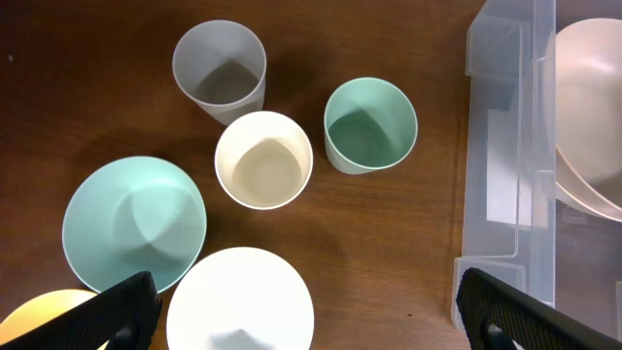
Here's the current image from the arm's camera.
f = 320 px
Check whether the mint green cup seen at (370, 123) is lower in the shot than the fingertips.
No
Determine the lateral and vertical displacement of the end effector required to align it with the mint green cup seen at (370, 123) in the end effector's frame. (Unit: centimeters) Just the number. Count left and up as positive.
[-6.1, -2.3]
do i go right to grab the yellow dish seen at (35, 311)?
No
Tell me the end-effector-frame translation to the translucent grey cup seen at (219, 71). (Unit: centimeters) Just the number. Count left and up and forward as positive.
[9.3, 2.7, 25.8]
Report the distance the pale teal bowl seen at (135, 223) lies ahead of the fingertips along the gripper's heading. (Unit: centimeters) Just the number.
18.7
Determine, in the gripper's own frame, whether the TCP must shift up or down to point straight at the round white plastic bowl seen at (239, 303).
down
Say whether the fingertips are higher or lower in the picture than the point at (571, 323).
Higher
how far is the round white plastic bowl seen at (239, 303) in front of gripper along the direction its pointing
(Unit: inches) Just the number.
5.6
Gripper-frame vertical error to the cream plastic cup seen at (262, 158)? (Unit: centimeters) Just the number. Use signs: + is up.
-5.5
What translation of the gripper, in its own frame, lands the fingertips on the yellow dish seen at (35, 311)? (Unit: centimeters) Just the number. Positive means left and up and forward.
[23.7, -15.0, 11.8]
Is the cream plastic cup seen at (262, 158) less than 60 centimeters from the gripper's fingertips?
Yes
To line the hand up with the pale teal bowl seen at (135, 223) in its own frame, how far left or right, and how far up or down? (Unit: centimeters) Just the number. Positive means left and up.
[17.4, -10.6]
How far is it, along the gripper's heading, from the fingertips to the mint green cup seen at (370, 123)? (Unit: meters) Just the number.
0.246
